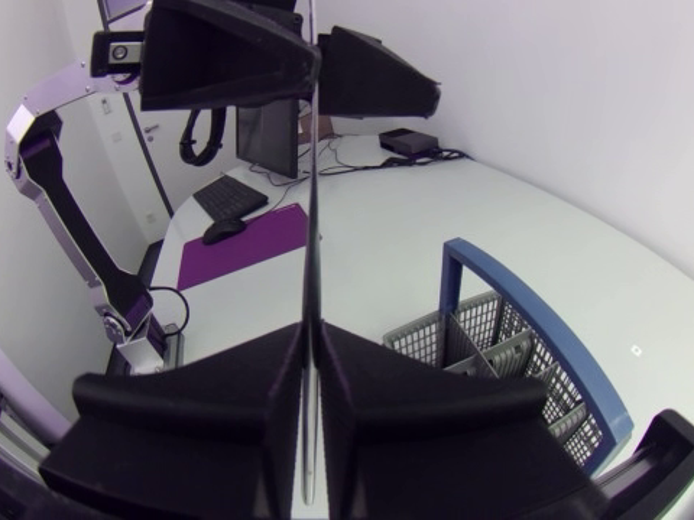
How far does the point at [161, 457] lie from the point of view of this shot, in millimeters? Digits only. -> 34
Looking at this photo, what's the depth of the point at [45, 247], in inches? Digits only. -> 48.6
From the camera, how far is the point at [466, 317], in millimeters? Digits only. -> 339
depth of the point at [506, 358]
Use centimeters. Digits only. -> 29.3
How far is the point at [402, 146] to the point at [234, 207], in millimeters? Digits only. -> 594
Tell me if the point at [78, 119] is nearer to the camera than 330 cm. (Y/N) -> Y
